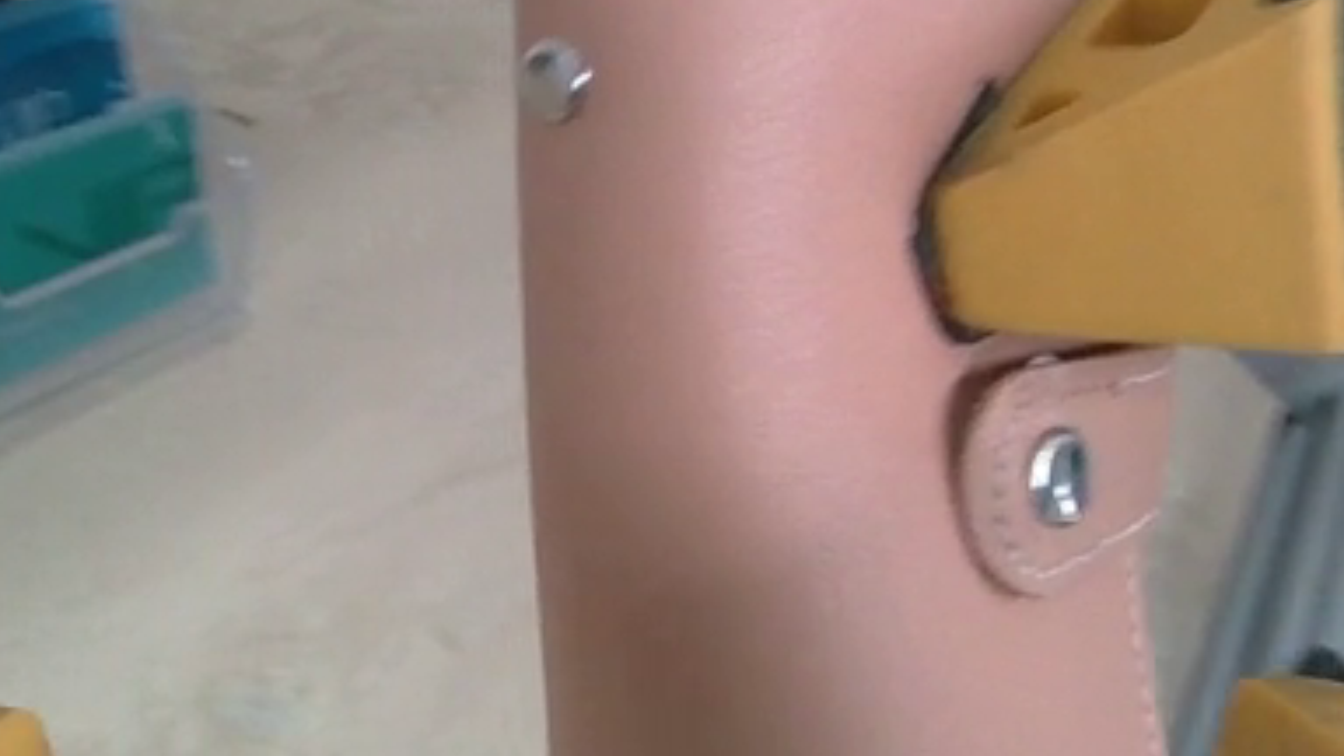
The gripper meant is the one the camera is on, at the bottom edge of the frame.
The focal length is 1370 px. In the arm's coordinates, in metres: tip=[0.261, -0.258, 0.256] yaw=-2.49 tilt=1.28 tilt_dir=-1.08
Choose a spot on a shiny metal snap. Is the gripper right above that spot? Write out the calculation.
Shiny metal snap: pixel (1062, 453)
Spot straight below the gripper: below the picture
Error right in the picture ~ 0.044 m
Error up in the picture ~ 0.037 m
Picture right, in the arm's axes = (cos(yaw), sin(yaw)) = (cos(-2.49), sin(-2.49)) = (-0.795, -0.606)
Picture up, in the arm's axes = (-sin(yaw), cos(yaw)) = (0.606, -0.795)
Move = error right * picture right + error up * picture up = 0.044 * (-0.795, -0.606) + 0.037 * (0.606, -0.795) = (-0.013, -0.056) m
Target = tip + move = (0.261, -0.258) + (-0.013, -0.056) = (0.248, -0.314) m
Length of the move = sqrt((-0.013)**2 + (-0.056)**2) = 0.057 m
Lined up (within 0.02 m)? 0.057 >= 0.02, so no
